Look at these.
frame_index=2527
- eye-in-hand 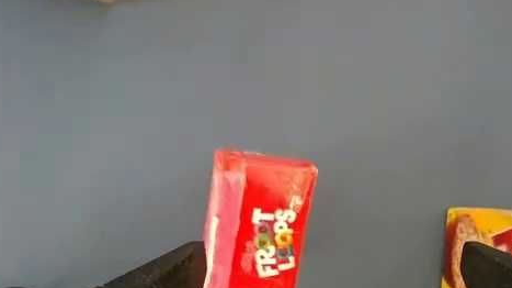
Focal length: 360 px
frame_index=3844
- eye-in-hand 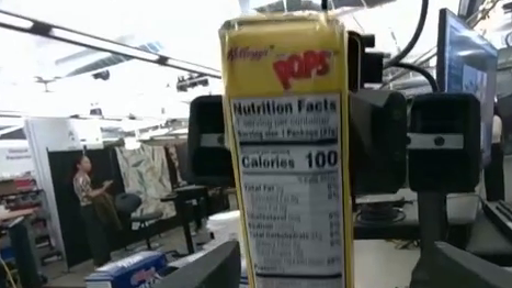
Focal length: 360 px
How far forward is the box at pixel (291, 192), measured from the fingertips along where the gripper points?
About 1.9 centimeters

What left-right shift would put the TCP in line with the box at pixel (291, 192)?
1.4 centimeters to the left

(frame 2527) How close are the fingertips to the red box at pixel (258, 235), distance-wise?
About 5.1 centimeters

